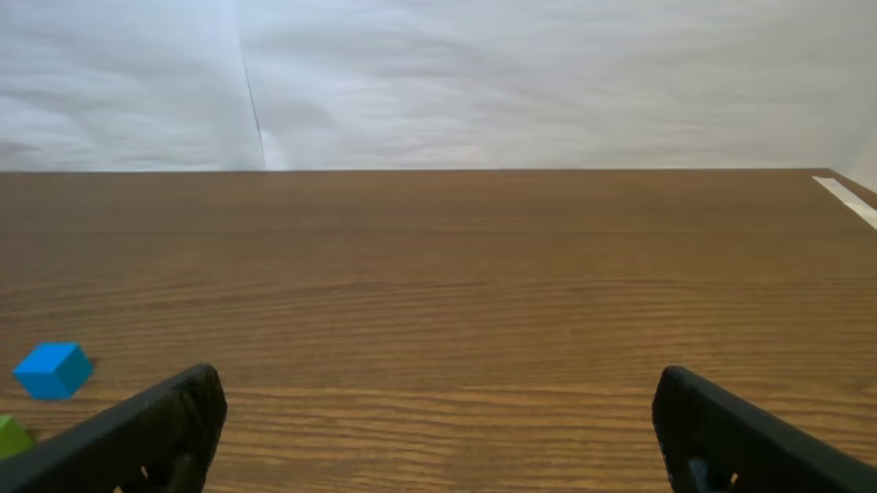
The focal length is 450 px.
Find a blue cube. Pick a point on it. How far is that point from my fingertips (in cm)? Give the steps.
Where the fingertips would meet: at (437, 389), depth ≈ 9.9 cm
Blue cube: at (51, 370), depth ≈ 29.4 cm
Ahead = object depth - fingertip depth = 29.4 - 9.9 = 19.5 cm
Right of the fingertips ≈ -25.4 cm
Down from the fingertips ≈ 4.8 cm
Distance = sqrt(ahead^2 + right^2 + down^2) = sqrt(19.5^2 + (-25.4)^2 + 4.8^2) = 32.4 cm
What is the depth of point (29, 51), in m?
0.547
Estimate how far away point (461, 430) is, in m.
0.284
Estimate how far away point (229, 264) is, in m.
0.442
